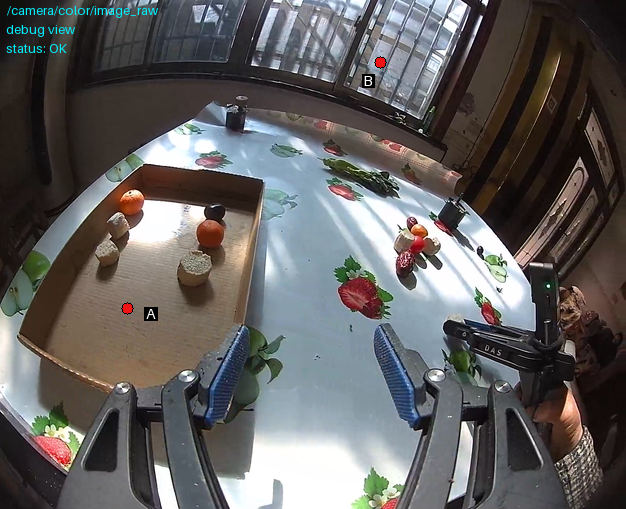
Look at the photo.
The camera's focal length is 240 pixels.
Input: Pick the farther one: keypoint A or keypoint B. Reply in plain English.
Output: It's keypoint B.
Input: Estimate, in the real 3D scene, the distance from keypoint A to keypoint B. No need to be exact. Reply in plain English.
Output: Roughly 63 inches.
